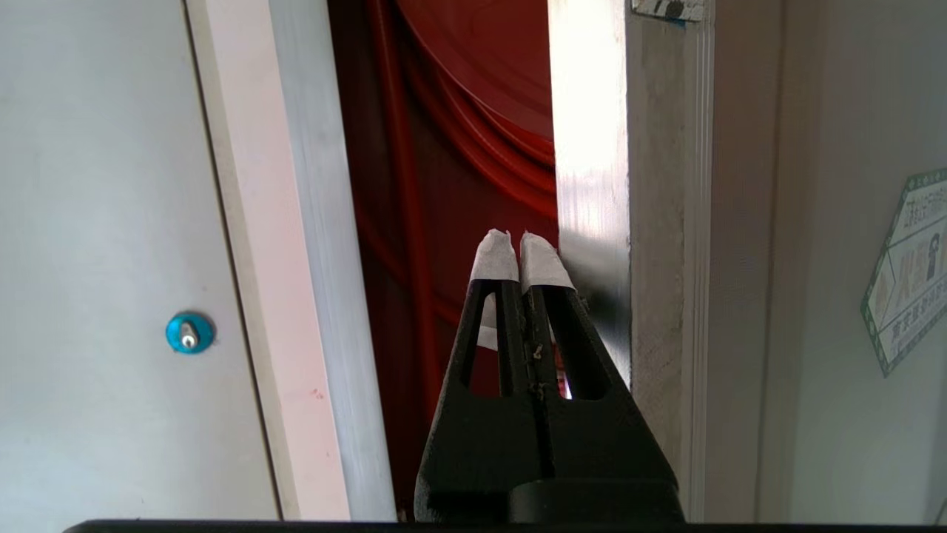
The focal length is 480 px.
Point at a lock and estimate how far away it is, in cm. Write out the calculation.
Pixel: (189, 332)
Edge pixels: (190, 312), (190, 354)
Size in pixels = 354 - 312 = 42 px
True size ≈ 4.8 cm
Depth = focal length · true size / size in pixels = 480 · 4.8 / 42 = 54.9 cm
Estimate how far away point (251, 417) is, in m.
0.572
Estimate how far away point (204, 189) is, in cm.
52.9
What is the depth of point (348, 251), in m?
0.349
